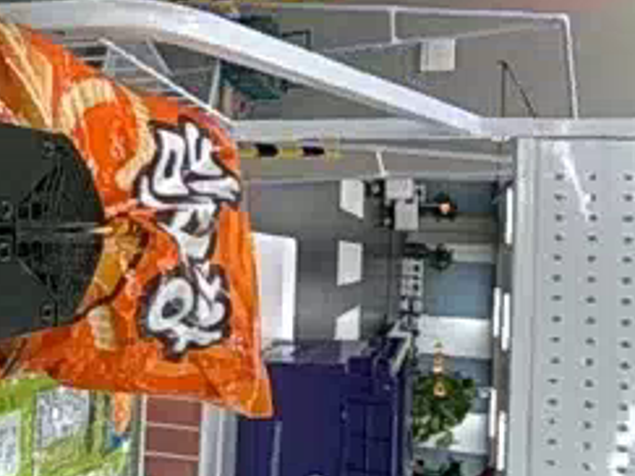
The camera sees pixel 118,419 at a depth of 44.5cm.
The camera sees pixel 479,283 at a depth of 906.5cm.
The camera sees pixel 147,35 at a depth of 28.1cm.
The camera sees pixel 87,401 at a depth of 39.9cm.
The camera sees pixel 419,45 at a depth of 208.6cm.
